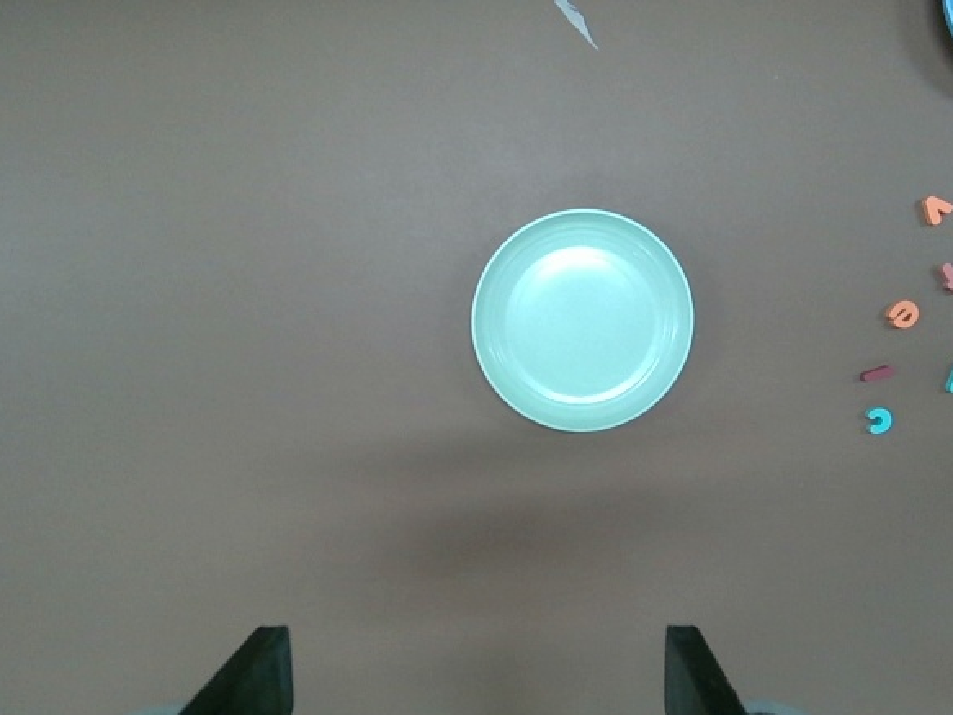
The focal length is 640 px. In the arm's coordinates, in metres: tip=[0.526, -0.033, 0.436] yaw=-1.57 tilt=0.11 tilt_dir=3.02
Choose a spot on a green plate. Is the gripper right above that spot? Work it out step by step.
Green plate: at (582, 310)
Going straight down, the gripper lands at: (515, 374)
Offset right in the image ≈ 0.062 m
Offset up in the image ≈ 0.057 m
Image right, in the arm's axes = (cos(yaw), sin(yaw)) = (cos(-1.57), sin(-1.57)) = (0.001, -1.000)
Image up, in the arm's axes = (-sin(yaw), cos(yaw)) = (1.000, 0.001)
Move = offset right · image right + offset up · image up = 0.062 · (0.001, -1.000) + 0.057 · (1.000, 0.001) = (0.057, -0.062) m
New position = tip + move = (0.526, -0.033) + (0.057, -0.062) = (0.583, -0.095) m
Distance to move = √(0.057² + (-0.062)²) = 0.084 m
Lined up (within 0.02 m)? 0.084 ≥ 0.02, so no
